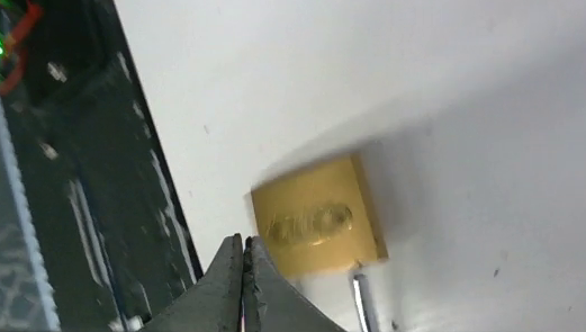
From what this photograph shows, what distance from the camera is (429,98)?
237mm

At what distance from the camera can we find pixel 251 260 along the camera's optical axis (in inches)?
4.67

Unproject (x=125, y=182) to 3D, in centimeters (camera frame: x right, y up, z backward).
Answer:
(-10.7, -1.1, -30.0)

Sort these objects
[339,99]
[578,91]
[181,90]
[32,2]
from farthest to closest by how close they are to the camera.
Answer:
1. [32,2]
2. [181,90]
3. [339,99]
4. [578,91]

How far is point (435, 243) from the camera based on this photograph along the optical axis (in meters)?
0.23

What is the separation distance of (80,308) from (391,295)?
20.2 cm

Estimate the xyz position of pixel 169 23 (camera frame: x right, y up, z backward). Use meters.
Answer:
(-0.077, 0.088, -0.298)

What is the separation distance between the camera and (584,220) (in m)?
0.21

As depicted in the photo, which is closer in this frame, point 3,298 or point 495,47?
point 495,47

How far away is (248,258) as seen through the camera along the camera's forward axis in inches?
4.73

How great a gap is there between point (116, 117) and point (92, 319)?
13.1 cm

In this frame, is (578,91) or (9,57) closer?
(578,91)

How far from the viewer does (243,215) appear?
270 millimetres

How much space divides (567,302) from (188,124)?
0.688 ft

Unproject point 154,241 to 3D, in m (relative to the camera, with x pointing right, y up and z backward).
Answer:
(-0.085, -0.046, -0.290)

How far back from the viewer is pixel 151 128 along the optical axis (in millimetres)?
297

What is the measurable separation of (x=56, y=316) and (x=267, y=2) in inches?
9.64

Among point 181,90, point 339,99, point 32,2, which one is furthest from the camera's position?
point 32,2

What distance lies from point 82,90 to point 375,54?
19.4cm

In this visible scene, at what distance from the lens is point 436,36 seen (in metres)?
0.24

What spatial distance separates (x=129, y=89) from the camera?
30.5cm

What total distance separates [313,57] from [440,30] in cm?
6.3

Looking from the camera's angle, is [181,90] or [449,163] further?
[181,90]
